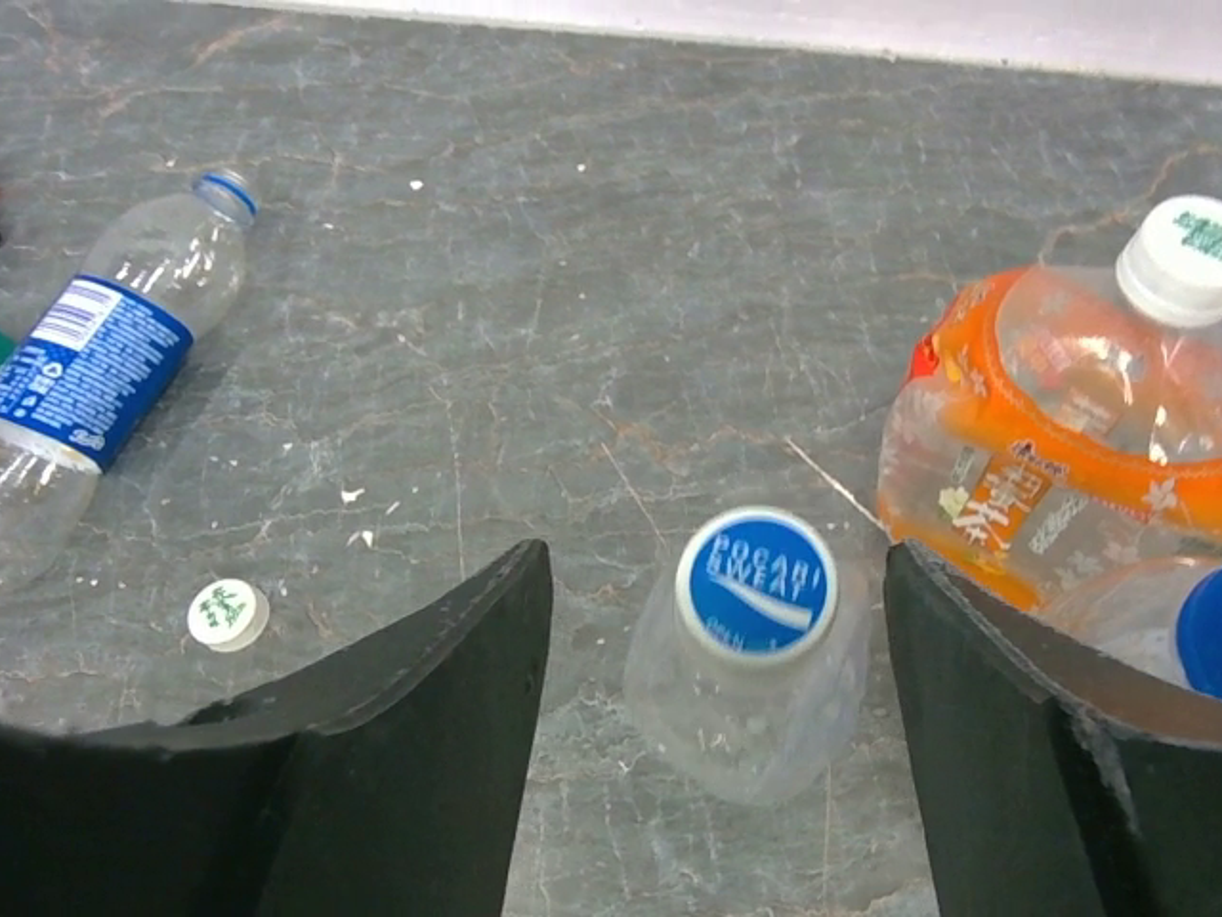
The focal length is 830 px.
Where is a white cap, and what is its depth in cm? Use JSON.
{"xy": [1188, 266], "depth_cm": 20.0}
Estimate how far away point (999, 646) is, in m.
0.09
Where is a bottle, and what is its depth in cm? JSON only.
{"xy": [20, 457], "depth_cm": 37.2}
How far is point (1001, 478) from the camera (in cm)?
27.4
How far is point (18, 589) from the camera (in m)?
0.37
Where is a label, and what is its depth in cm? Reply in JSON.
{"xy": [81, 381], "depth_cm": 36.4}
